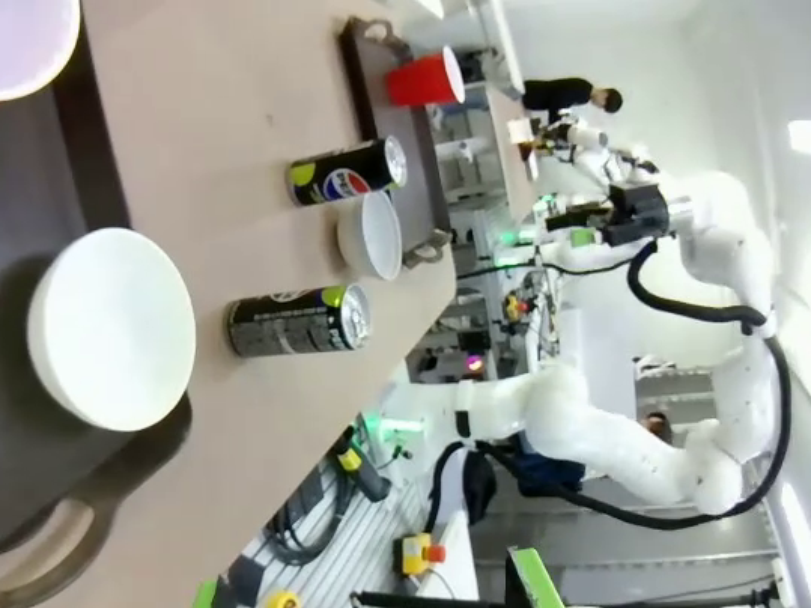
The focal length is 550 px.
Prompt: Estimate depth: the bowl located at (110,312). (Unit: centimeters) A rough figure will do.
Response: 30 cm.

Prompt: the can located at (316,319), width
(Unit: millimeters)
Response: 47 mm.

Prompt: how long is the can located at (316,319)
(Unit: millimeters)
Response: 117 mm.

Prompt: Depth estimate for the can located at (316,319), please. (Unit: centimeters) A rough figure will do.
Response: 41 cm.

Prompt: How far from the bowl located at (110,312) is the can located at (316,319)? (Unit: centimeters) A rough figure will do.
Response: 16 cm.

